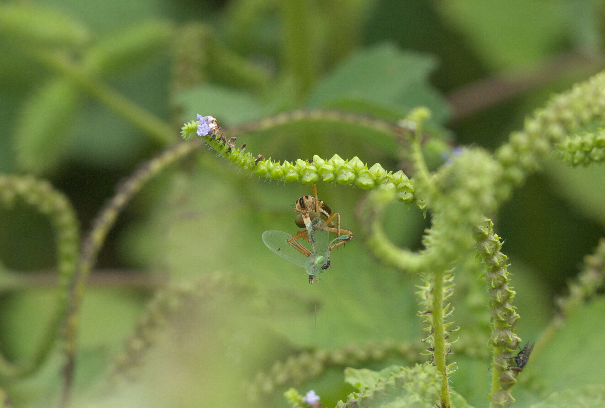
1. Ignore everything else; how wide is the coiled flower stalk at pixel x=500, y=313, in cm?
0.3 centimeters
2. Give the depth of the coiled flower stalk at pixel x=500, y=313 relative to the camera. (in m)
0.125 meters
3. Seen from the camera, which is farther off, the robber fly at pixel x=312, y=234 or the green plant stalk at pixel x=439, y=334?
the robber fly
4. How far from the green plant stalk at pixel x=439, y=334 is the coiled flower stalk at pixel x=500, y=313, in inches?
0.4 inches
